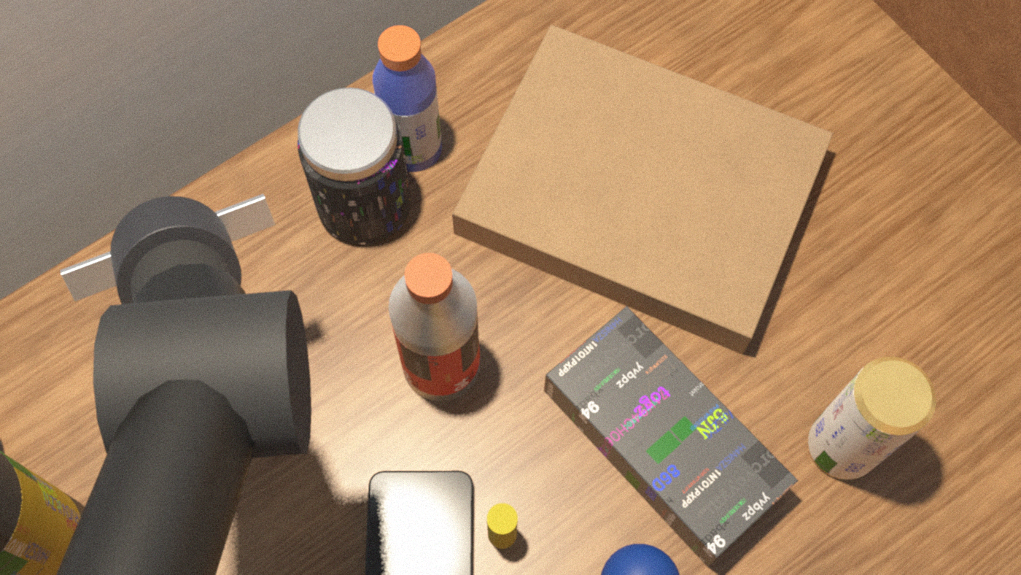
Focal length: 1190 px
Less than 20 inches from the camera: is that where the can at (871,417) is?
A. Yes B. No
B.
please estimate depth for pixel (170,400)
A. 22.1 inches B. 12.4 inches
A.
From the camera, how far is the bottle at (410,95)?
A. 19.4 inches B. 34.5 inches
B.
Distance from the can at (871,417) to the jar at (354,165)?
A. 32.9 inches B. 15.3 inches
B.
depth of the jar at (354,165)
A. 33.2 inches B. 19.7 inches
A.
